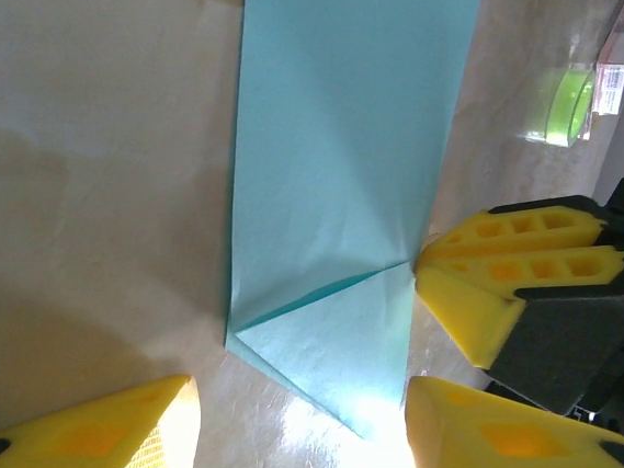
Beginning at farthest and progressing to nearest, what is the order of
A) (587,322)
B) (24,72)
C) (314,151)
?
1. (587,322)
2. (314,151)
3. (24,72)

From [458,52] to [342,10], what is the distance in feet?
0.215

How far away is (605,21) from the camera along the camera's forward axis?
0.999 feet

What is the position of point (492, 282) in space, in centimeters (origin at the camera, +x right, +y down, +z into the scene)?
(5.9, 1.6, 14.3)

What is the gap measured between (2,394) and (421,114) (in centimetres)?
12.8

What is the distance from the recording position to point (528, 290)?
0.444 ft

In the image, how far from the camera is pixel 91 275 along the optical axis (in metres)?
0.069

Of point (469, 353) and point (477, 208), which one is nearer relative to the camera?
point (469, 353)

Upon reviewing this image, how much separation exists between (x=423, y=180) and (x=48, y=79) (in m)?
0.124

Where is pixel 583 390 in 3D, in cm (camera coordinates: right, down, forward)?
(9.2, 5.3, 14.6)

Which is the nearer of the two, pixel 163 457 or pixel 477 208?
pixel 163 457

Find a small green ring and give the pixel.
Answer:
(567, 101)

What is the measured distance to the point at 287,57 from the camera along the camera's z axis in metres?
0.087

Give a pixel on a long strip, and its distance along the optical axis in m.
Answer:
(339, 137), 0.109 m

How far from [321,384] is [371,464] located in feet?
0.315

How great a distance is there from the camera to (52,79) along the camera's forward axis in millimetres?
56

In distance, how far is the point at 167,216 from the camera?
0.077 m

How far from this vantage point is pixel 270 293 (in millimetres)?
107

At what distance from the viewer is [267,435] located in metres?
0.126
